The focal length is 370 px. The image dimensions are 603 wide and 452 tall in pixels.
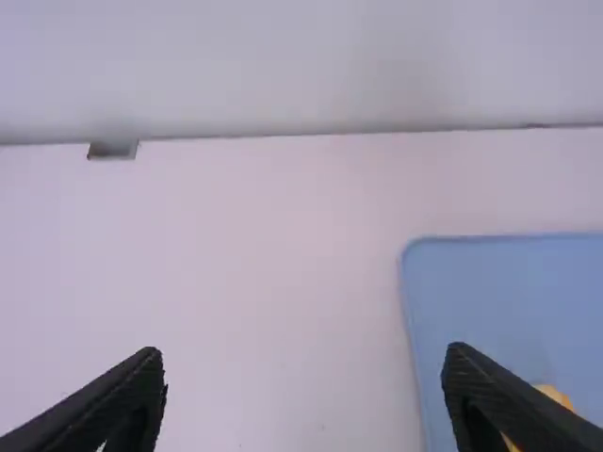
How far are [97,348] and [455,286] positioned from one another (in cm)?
37.5

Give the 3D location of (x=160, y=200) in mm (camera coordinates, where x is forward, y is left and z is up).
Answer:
(453, 174, 37)

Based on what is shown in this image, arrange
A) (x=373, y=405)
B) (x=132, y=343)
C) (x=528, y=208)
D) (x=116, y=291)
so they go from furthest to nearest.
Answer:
(x=528, y=208), (x=116, y=291), (x=132, y=343), (x=373, y=405)

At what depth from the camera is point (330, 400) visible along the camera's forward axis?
0.346 metres

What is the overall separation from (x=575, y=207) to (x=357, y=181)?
10.34 inches

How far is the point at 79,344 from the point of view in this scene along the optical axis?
0.372 metres

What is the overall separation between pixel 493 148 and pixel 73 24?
51.1cm

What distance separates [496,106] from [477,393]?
501 millimetres

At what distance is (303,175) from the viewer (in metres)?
0.467

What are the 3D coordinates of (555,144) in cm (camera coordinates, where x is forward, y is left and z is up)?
(48.6, -33.6, 11.4)

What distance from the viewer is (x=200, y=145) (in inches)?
19.42

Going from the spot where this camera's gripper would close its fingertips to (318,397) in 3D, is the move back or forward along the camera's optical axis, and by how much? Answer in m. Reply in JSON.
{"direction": "forward", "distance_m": 0.252}

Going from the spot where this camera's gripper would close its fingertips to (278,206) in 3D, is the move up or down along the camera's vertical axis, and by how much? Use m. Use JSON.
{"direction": "up", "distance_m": 0.063}

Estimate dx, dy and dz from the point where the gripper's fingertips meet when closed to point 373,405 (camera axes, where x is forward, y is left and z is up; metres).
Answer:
(0.248, -0.066, -0.129)

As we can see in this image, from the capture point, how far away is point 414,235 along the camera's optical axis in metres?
0.425

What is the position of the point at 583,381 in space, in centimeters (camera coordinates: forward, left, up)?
(34.3, -26.4, -14.2)

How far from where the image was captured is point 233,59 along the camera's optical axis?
0.419 m

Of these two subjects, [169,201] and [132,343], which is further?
[169,201]

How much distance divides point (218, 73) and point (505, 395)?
1.469ft

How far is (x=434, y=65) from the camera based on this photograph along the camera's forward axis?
0.430 meters

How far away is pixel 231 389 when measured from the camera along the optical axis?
35.1 centimetres

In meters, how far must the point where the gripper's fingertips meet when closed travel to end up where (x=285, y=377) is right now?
0.283

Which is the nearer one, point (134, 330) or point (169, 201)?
point (134, 330)

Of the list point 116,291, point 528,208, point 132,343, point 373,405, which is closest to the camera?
point 373,405

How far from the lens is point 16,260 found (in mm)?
417

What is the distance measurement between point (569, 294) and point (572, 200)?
0.130 metres

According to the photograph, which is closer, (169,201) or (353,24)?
(353,24)
